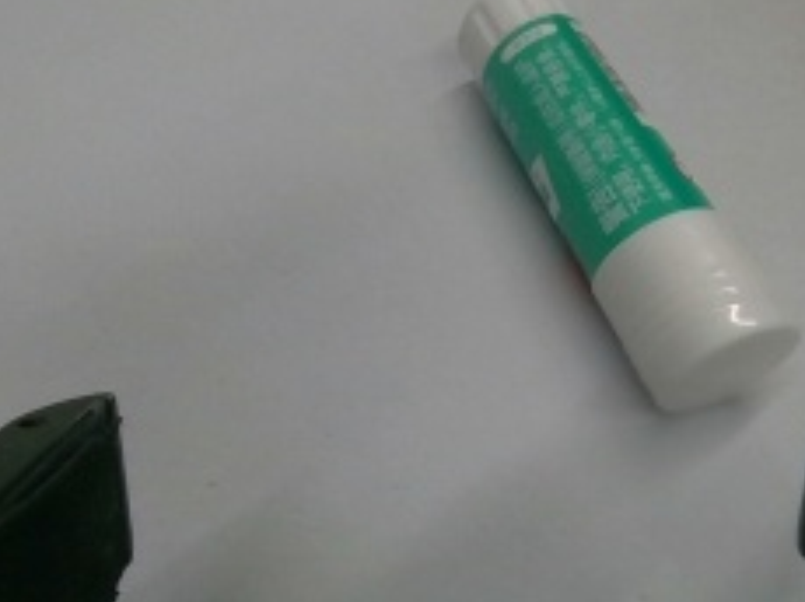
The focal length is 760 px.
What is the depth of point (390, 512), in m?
0.127
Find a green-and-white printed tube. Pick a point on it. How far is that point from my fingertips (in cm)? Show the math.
Where the fingertips would meet: pixel (450, 428), depth: about 11.4 cm
Green-and-white printed tube: pixel (708, 334), depth: about 12.1 cm
Forward = object depth - fingertip depth = 12.1 - 11.4 = 0.7 cm
Right of the fingertips: about 4.2 cm
Down from the fingertips: about -1.5 cm
Straight-line distance = sqrt(forward^2 + right^2 + down^2) = sqrt(0.7^2 + 4.2^2 + (-1.5)^2) = 4.5 cm
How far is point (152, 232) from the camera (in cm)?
15.5
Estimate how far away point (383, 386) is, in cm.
13.9
